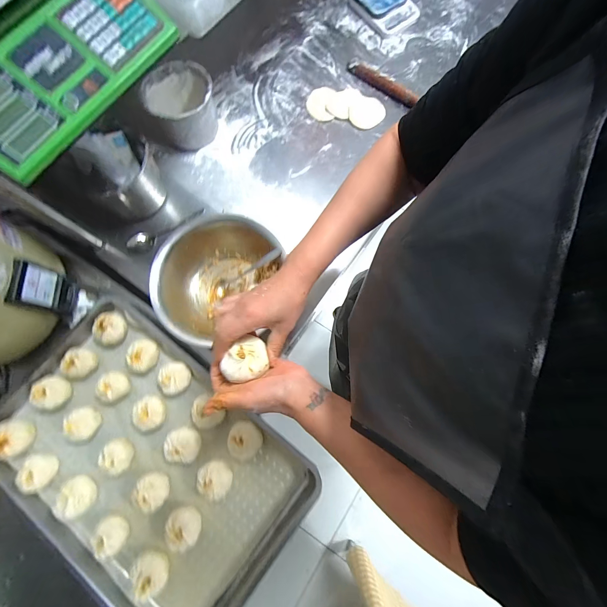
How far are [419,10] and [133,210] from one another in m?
0.980

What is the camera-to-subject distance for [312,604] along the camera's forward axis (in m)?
1.243

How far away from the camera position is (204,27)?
0.487 meters

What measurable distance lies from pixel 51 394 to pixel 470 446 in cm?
71.8

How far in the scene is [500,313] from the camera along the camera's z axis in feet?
0.575

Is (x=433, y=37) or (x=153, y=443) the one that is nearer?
(x=153, y=443)

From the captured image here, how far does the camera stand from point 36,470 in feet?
1.689

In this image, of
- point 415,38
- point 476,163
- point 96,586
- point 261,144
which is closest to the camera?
point 476,163

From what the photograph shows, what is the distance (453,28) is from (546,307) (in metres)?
1.078

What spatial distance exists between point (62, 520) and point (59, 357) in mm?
298

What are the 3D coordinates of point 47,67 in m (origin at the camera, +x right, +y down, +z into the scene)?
(-0.363, -0.334, 0.401)

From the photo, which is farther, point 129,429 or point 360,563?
point 360,563

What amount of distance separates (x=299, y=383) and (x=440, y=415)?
0.599ft

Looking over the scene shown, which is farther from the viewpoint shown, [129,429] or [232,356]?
[129,429]

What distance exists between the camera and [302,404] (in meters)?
0.342

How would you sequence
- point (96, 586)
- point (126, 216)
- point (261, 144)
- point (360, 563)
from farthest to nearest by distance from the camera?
point (360, 563) → point (261, 144) → point (126, 216) → point (96, 586)

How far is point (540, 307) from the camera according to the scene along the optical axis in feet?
0.514

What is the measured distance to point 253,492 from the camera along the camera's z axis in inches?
21.67

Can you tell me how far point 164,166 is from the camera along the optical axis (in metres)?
0.713

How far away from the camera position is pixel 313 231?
373 mm

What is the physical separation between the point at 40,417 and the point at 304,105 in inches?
37.68

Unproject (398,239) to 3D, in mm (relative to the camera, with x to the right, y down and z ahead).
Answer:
(92, -62, 272)

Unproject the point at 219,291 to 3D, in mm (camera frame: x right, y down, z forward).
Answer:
(-185, -26, 622)
